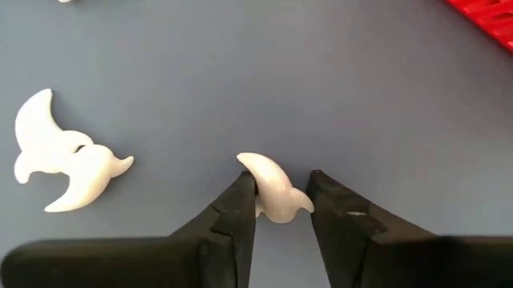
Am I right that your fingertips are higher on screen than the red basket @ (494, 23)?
no
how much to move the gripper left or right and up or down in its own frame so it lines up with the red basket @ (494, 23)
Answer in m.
right by 0.077 meters, then up by 0.064 meters
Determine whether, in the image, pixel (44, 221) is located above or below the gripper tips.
below
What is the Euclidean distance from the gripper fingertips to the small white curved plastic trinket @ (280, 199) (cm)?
approx. 1.3 centimeters
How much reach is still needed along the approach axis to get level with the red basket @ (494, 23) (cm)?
approx. 0.9 centimeters
